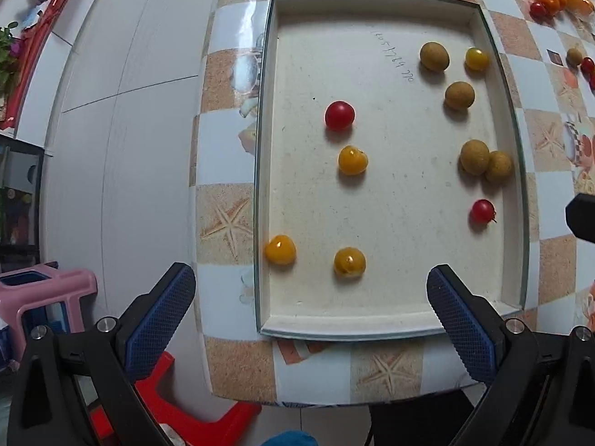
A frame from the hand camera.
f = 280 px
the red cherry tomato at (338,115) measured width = 2.3 cm
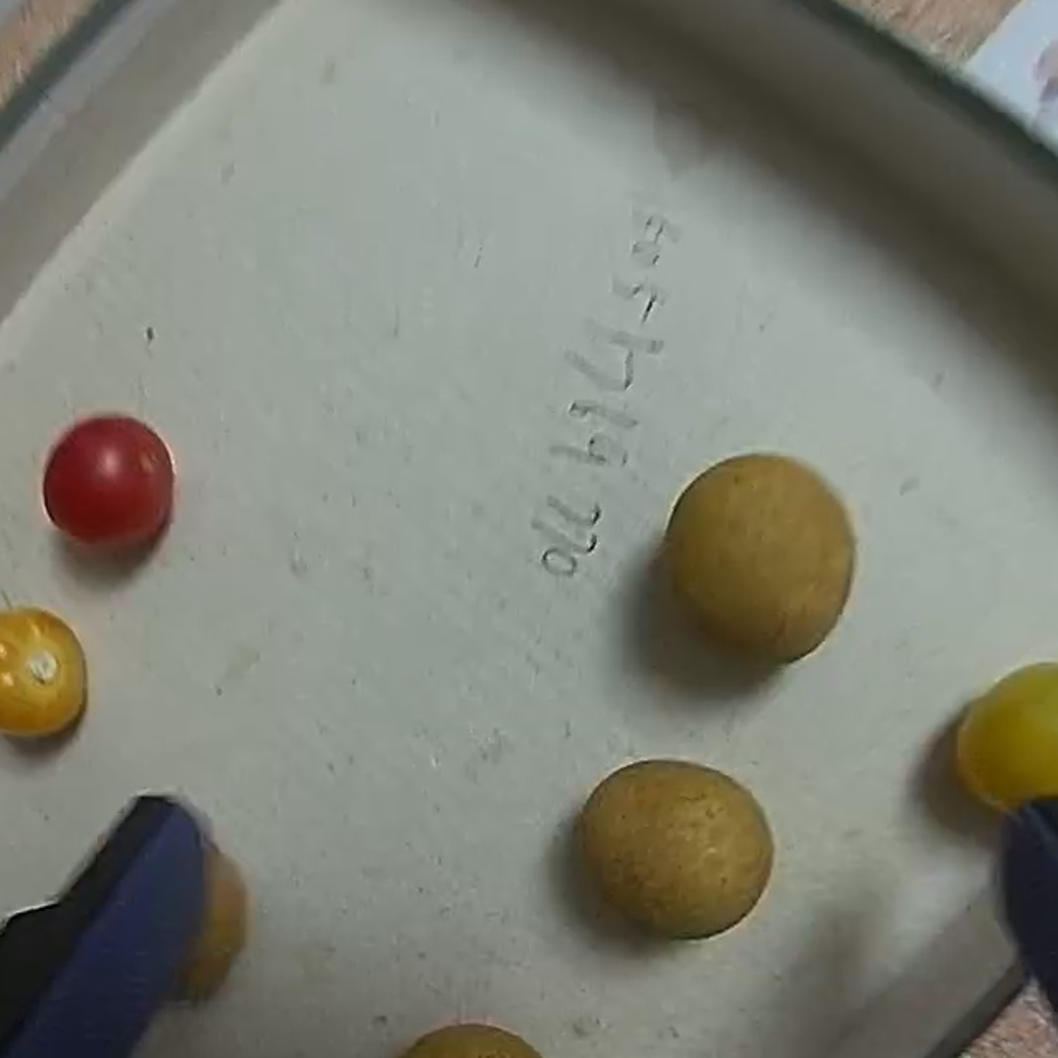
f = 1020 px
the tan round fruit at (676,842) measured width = 2.7 cm
